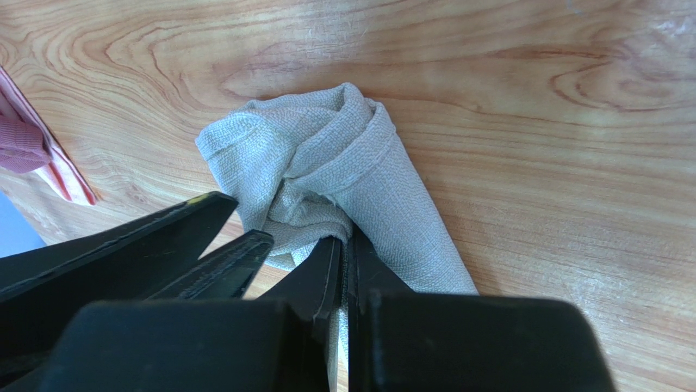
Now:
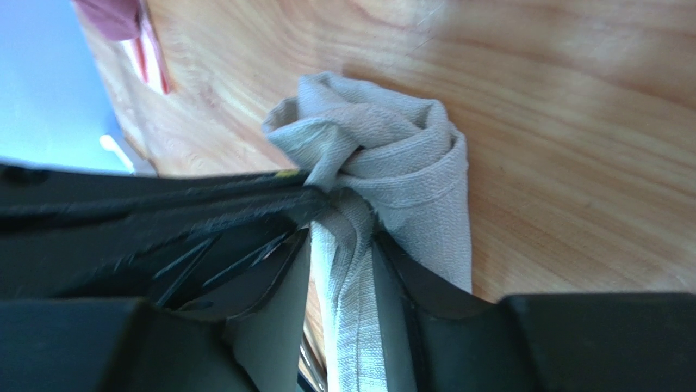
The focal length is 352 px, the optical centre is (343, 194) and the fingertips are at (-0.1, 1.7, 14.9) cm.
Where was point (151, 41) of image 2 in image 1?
[65, 161]
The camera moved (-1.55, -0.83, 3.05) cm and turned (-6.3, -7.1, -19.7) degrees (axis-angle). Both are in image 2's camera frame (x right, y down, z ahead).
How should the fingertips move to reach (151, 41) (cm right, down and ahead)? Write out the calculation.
Match in image 1: (65, 161)
Lens distortion: small
Without the rotation = (65, 161) rotated by (6.3, 7.1, 19.7) degrees = (154, 46)
Disparity in y = 46 − 41 = 5 px, too small to triangulate
Depth ≈ 28.5 cm
Right of the camera ≈ -15.8 cm
Down from the camera ≈ -12.6 cm
From the fingertips = (right, down, depth) − fingertips = (-15.8, -12.6, 28.5) − (-0.1, 1.7, 14.9) = (-15.7, -14.3, 13.6) cm
Between the fingers? no
